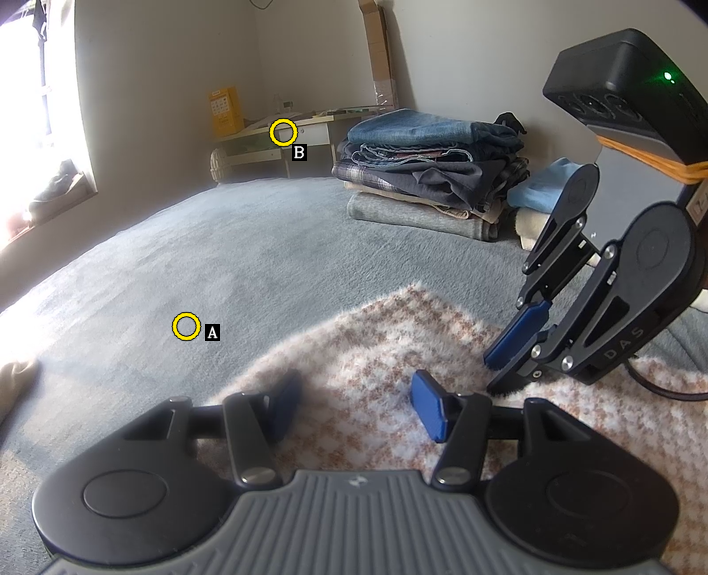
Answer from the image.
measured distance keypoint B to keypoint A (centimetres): 149.4
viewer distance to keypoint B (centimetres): 152.1
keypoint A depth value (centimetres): 34.1
